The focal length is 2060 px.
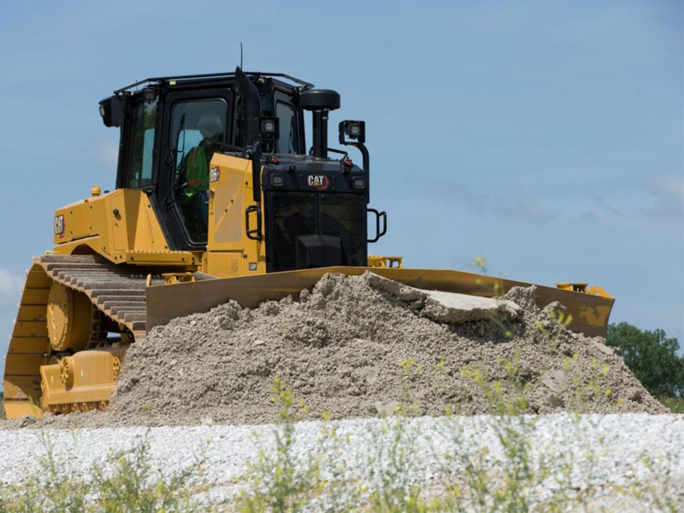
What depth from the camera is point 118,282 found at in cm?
2159

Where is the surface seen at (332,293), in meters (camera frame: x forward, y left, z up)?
(18.55, 0.08, -0.33)

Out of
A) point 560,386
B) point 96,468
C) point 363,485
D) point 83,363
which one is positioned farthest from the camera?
point 83,363

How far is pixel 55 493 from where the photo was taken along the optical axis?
10469mm

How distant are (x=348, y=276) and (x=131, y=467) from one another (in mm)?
8234

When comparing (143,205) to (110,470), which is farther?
(143,205)

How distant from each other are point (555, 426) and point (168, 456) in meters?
2.64

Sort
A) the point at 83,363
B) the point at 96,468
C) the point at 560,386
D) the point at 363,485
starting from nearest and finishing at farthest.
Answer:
the point at 363,485
the point at 96,468
the point at 560,386
the point at 83,363

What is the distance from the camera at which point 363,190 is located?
21641 mm

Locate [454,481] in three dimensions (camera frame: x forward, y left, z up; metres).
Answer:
(9.59, -0.52, -1.05)

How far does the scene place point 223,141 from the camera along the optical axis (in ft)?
73.0

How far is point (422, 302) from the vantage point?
18.7 metres

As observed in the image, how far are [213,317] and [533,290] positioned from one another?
362 centimetres

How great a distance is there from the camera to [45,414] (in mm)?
21281

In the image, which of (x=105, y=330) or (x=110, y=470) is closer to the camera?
(x=110, y=470)

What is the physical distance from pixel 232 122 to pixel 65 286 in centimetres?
315

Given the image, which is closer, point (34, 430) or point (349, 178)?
point (34, 430)

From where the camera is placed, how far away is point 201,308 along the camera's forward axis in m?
18.7

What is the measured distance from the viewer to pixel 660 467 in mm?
9180

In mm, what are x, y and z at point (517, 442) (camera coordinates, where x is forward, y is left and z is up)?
(8242, -702, -745)

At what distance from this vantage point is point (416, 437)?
10227 mm

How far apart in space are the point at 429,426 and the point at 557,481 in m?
2.97

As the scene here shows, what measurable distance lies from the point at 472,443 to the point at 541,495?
1257 mm
